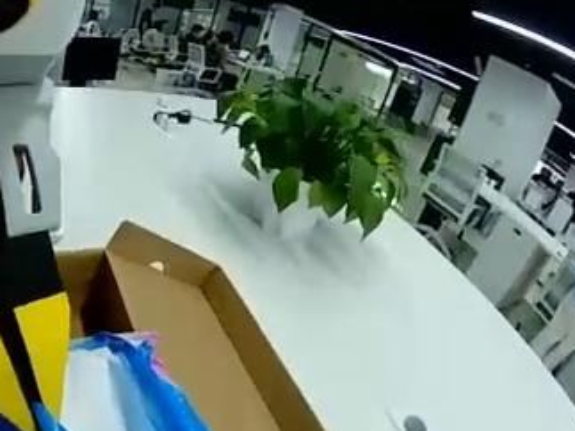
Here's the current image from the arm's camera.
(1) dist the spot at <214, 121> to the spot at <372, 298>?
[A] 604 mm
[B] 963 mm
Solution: [B]
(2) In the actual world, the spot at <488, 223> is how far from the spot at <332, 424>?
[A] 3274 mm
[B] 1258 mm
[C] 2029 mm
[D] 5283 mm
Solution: [A]
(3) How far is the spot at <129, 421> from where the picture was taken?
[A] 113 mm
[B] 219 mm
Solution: [A]
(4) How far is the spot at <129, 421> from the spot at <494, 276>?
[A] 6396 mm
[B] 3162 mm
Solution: [B]
